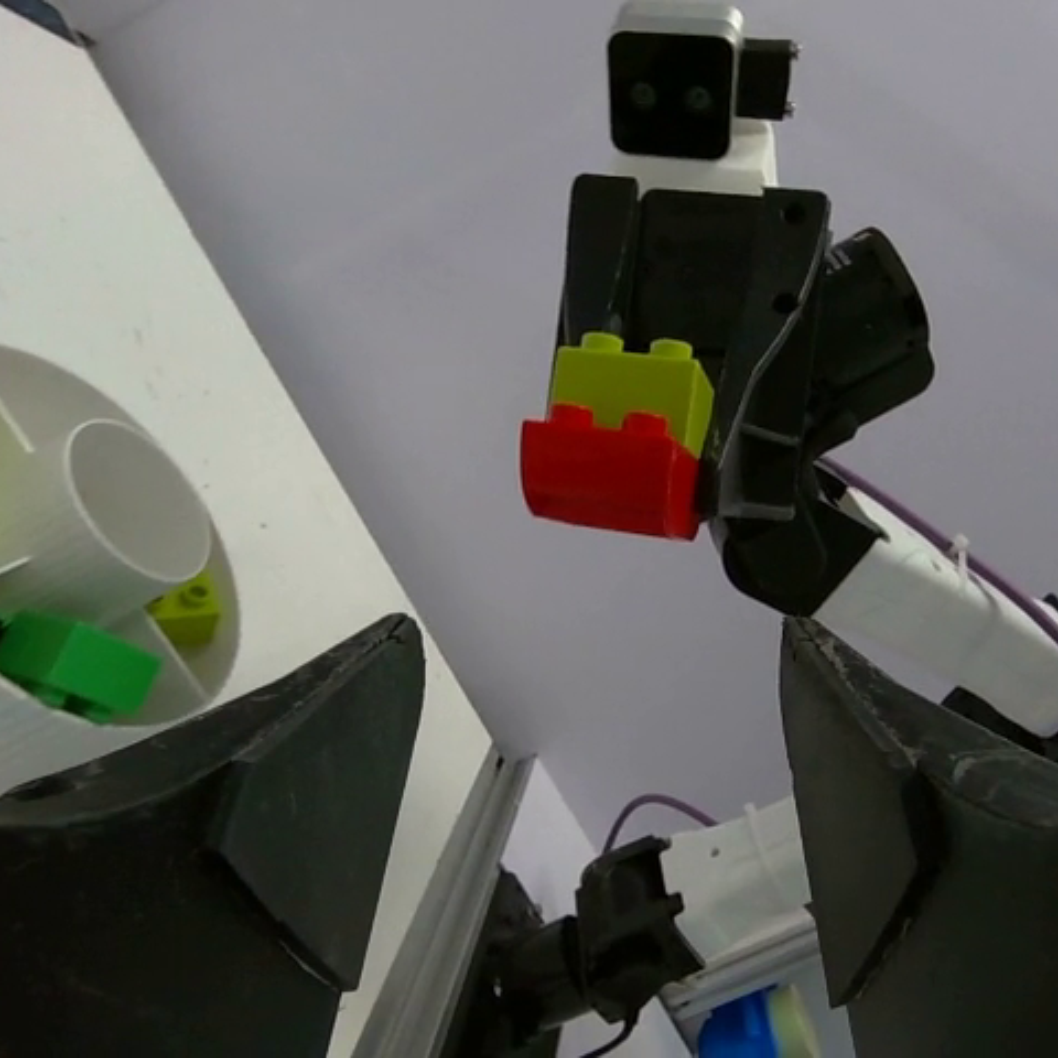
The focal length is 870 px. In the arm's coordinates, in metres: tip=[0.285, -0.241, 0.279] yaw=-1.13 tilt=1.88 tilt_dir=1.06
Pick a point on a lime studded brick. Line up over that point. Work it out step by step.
Lime studded brick: at (609, 380)
Spot straight below the gripper: left of the picture
Offset right in the picture ≈ -0.036 m, ignoring height (the point only appears right of the landing spot because of the viewpoint)
Offset up in the picture ≈ 0.047 m
Picture right, in the arm's axes = (cos(yaw), sin(yaw)) = (cos(-1.13), sin(-1.13)) = (0.427, -0.904)
Picture up, in the arm's axes = (-sin(yaw), cos(yaw)) = (0.904, 0.427)
Move = offset right × picture right + offset up × picture up = -0.036 × (0.427, -0.904) + 0.047 × (0.904, 0.427) = (0.027, 0.053) m
Target = tip + move = (0.285, -0.241) + (0.027, 0.053) = (0.312, -0.188) m
Distance to move = √(0.027² + 0.053²) = 0.059 m
Lined up to begin with (within 0.02 m)? 0.059 ≥ 0.02, so no
